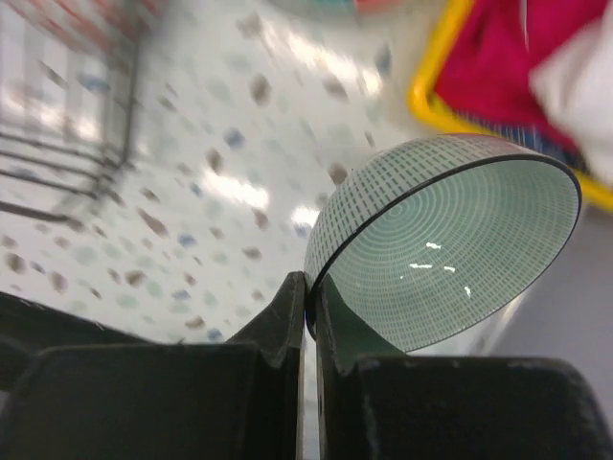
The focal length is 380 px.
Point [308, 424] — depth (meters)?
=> 0.420m
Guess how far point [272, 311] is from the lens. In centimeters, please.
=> 10.2cm
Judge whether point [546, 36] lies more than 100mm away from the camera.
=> yep
